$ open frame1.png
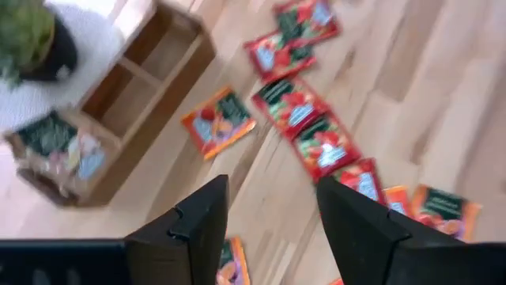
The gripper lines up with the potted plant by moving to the left.
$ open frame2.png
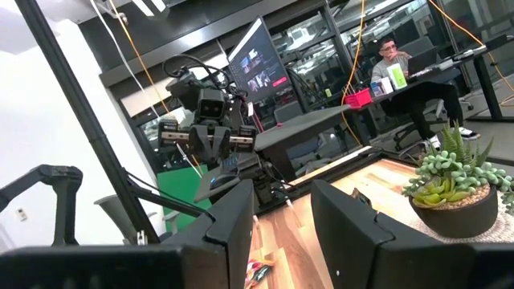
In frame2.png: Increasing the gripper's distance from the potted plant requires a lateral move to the left.
